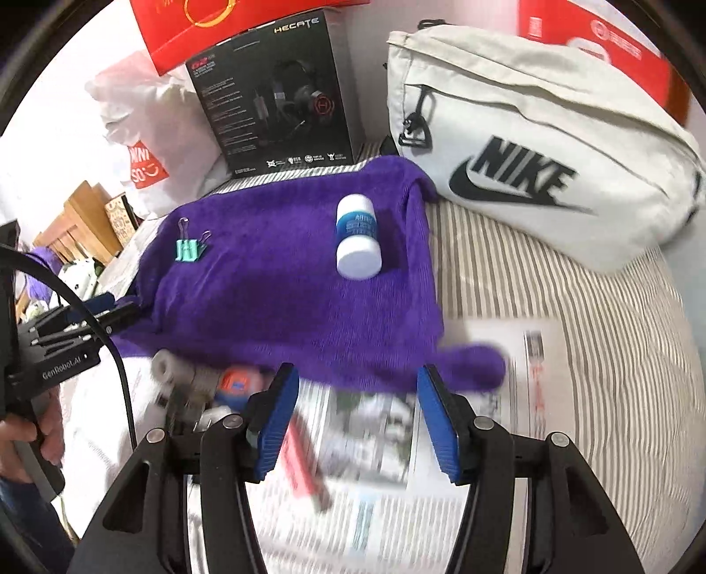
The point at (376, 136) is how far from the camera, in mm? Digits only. 393
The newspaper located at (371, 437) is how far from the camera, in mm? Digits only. 161
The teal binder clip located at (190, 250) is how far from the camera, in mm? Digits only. 280
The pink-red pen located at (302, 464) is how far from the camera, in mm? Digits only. 149
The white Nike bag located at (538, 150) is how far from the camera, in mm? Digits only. 163
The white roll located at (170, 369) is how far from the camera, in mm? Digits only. 177
